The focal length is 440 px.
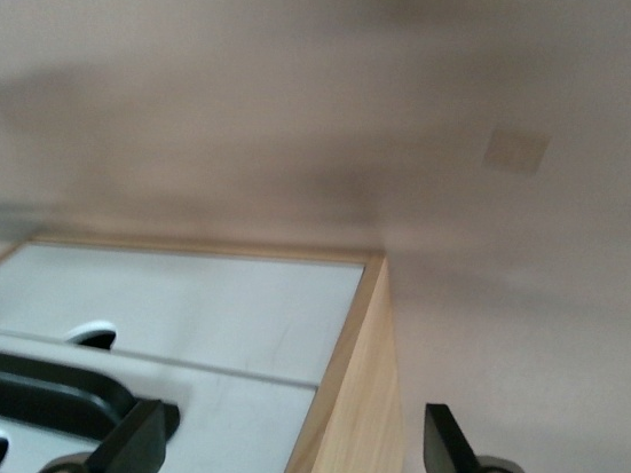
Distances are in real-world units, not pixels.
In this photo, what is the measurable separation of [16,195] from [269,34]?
292mm

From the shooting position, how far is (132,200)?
1.155ft

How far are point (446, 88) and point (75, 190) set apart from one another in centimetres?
30.0

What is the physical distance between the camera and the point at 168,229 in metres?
0.358

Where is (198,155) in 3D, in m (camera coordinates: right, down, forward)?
(-0.079, -0.055, 0.306)

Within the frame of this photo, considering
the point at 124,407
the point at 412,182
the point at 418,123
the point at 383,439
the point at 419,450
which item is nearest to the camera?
the point at 124,407

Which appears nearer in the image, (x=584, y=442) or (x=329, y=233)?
(x=329, y=233)

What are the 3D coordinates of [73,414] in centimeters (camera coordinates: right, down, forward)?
(-12.2, 9.0, 22.3)

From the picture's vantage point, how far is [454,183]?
258mm

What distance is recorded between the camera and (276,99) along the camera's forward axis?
26.4cm

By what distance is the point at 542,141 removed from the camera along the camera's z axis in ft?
0.750

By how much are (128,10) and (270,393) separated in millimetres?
230

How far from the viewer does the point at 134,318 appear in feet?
0.967

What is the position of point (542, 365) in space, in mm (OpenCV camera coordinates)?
(166, 95, 316)

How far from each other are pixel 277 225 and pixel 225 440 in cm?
15.7

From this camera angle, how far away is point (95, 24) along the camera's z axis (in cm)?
27.4

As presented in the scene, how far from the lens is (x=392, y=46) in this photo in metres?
0.226

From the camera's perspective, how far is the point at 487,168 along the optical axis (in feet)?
0.808

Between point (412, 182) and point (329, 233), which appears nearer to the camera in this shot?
point (412, 182)

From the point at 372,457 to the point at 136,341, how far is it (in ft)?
0.560

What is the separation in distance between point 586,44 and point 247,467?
0.790ft

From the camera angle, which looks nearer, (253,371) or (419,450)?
(253,371)

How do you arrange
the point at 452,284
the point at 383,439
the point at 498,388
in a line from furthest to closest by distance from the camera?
the point at 498,388 > the point at 383,439 > the point at 452,284
